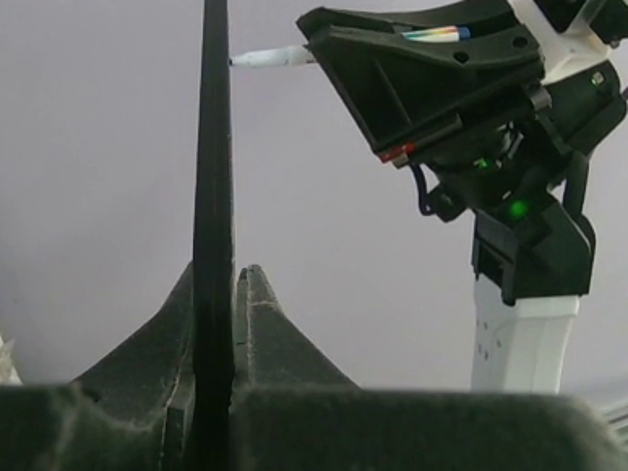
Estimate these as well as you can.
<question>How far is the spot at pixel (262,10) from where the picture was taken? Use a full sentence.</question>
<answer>From where the picture was taken, the spot at pixel (262,10) is about 693 mm away.</answer>
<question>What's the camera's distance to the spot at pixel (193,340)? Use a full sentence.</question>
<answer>The z-distance from the camera to the spot at pixel (193,340) is 95 mm.</answer>
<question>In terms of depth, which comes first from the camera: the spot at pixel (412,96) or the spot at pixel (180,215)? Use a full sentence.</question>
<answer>Of the spot at pixel (412,96) and the spot at pixel (180,215), the lower depth value goes to the spot at pixel (412,96).</answer>
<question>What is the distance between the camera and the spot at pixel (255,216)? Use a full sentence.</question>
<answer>From the viewpoint of this photo, the spot at pixel (255,216) is 741 mm away.</answer>
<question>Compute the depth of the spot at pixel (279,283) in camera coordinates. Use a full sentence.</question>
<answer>The camera is separated from the spot at pixel (279,283) by 762 mm.</answer>
